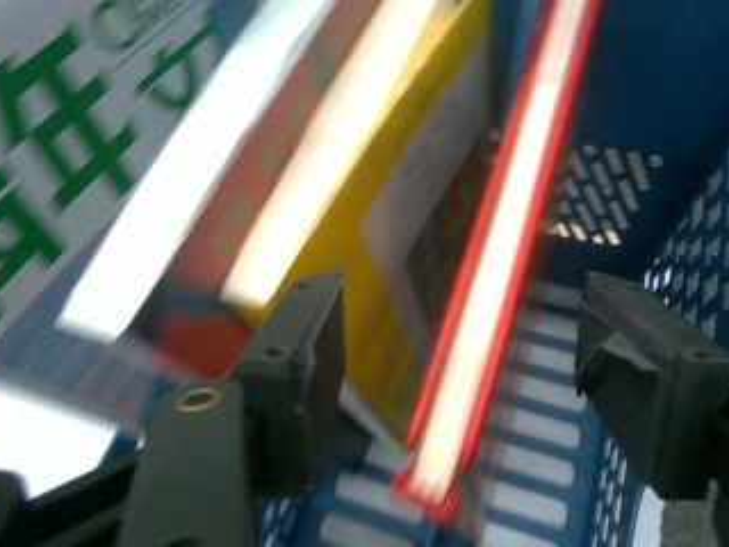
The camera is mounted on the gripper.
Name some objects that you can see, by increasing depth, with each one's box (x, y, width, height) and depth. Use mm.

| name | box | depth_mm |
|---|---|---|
| white book | [59, 0, 276, 342] | 112 |
| red book | [157, 0, 221, 378] | 121 |
| yellow book | [223, 0, 267, 442] | 165 |

